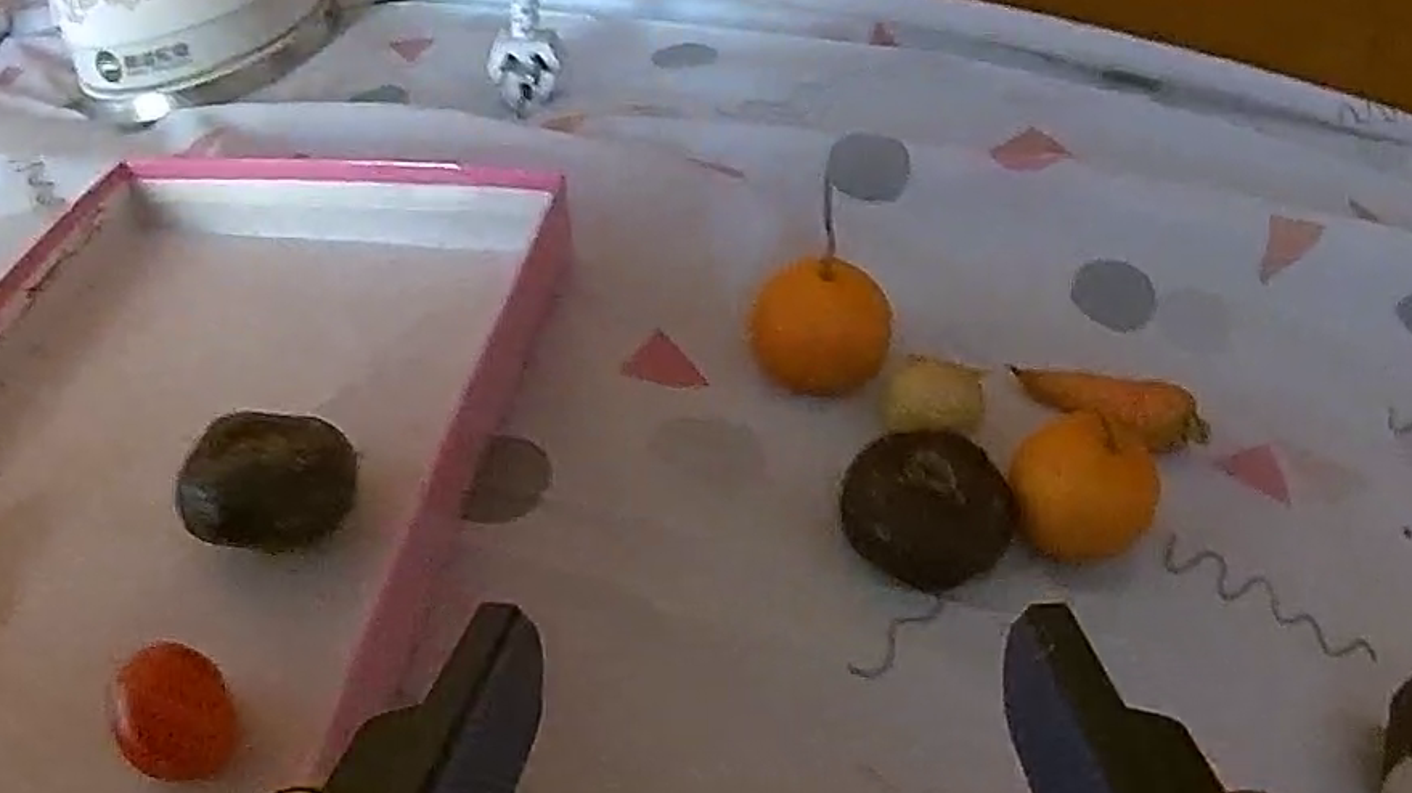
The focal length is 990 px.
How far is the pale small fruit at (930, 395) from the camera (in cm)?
27.2
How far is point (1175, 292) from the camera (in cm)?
33.0
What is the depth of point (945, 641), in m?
0.224
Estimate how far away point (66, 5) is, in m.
0.366
